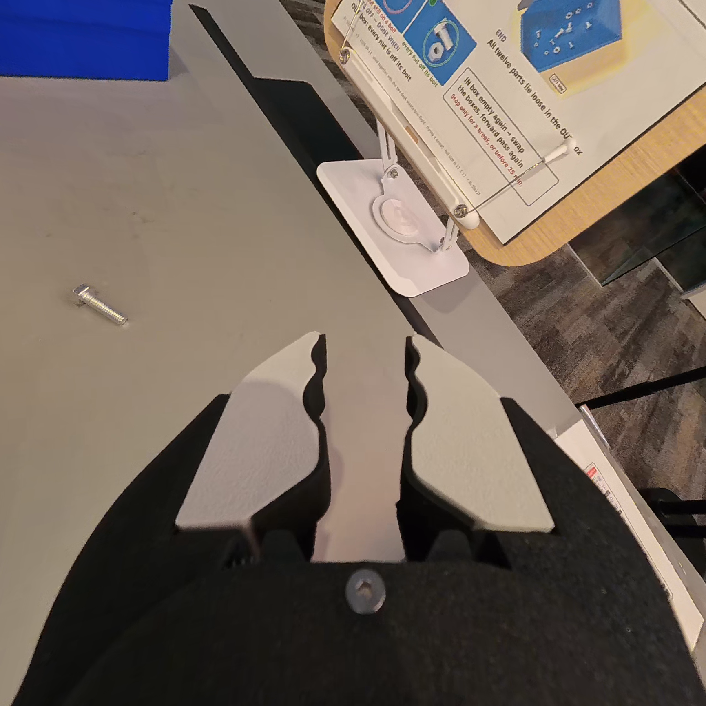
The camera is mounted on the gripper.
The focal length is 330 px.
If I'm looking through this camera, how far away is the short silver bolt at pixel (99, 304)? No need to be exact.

The depth is 27 centimeters.

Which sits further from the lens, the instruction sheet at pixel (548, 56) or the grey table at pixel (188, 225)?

The grey table is the farther one.

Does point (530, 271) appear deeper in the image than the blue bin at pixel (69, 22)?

Yes

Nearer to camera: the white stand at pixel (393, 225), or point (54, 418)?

It's point (54, 418).

